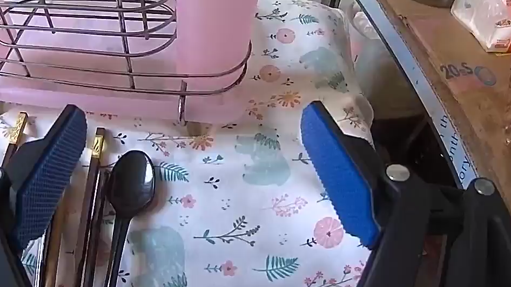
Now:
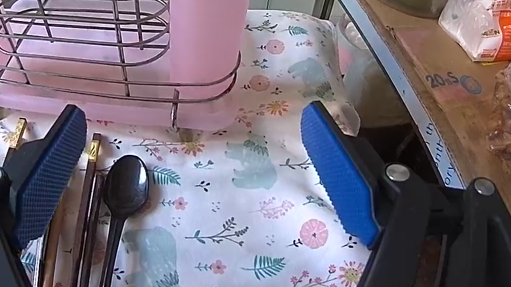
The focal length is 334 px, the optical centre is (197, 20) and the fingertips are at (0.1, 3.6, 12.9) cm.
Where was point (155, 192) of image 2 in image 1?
[162, 189]
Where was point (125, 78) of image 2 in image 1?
[130, 69]
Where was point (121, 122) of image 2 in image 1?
[126, 115]
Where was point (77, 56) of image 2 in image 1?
[79, 47]
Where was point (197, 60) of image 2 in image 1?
[206, 49]
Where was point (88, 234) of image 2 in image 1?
[91, 235]
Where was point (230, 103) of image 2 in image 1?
[240, 95]
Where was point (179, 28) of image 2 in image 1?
[187, 16]
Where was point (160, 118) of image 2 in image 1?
[167, 111]
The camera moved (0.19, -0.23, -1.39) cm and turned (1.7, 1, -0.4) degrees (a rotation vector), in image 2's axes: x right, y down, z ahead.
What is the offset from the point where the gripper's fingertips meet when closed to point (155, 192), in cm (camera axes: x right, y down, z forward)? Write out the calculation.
In image 1: (162, 189)
Lens distortion: too large to triangulate
Estimated depth ≈ 23.2 cm
Right of the camera ≈ -3.2 cm
Down from the camera ≈ 13.3 cm
From the fingertips = (right, down, depth) - fingertips = (-3.2, 13.3, 23.2) - (0.1, 3.6, 12.9) = (-3.3, 9.7, 10.3) cm
Would the fingertips close on that exact spot? no
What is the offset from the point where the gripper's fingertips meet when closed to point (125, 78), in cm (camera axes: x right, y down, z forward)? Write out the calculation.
In image 1: (130, 69)
Lens distortion: small
Without the rotation = (130, 69) rotated by (-1.7, -1, 0.4) degrees = (123, 79)
Parallax in x = 123 - 125 = -2 px, too small to triangulate
Estimated depth ≈ 25.1 cm
Right of the camera ≈ -5.5 cm
Down from the camera ≈ 4.5 cm
From the fingertips = (right, down, depth) - fingertips = (-5.5, 4.5, 25.1) - (0.1, 3.6, 12.9) = (-5.6, 0.9, 12.2) cm
Would the fingertips close on that exact spot? no
